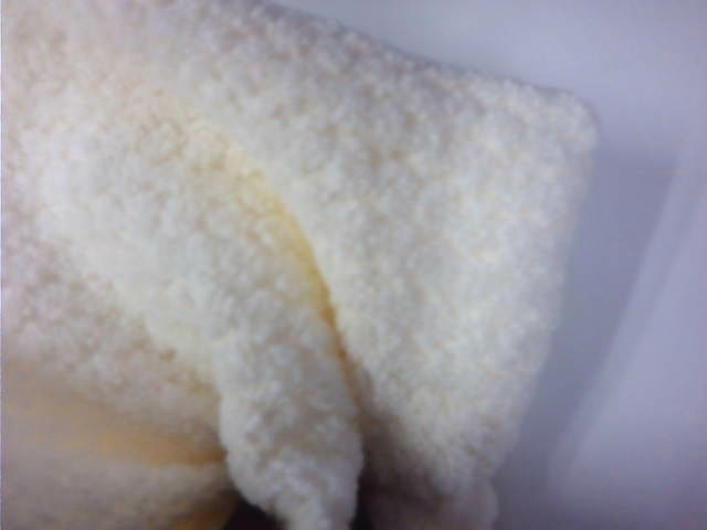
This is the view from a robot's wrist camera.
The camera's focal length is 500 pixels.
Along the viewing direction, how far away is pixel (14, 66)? Roughly 3.7 in
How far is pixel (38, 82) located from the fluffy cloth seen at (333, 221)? Roughly 2.5 in
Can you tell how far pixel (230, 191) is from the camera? Roughly 3.5 in
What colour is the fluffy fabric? Cream or off-white
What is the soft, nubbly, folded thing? It looks like a fluffy cloth, perhaps a towel.
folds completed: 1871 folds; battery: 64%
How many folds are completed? 1871 folds
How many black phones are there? There are no black phones in view.
